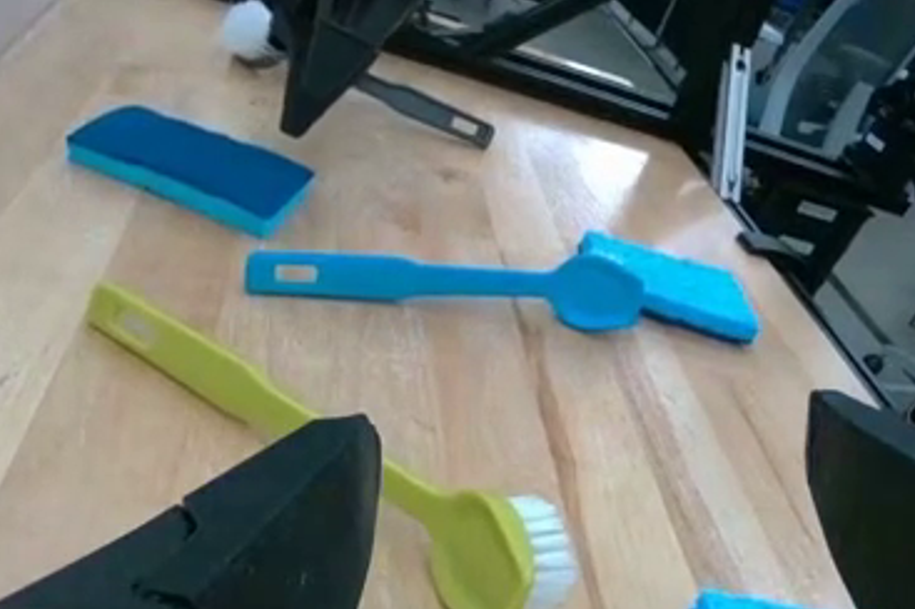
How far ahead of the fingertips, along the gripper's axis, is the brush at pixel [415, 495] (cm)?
12.9 centimeters
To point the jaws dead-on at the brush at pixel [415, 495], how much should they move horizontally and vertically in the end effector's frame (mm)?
42 millimeters to the left, then 101 millimeters down
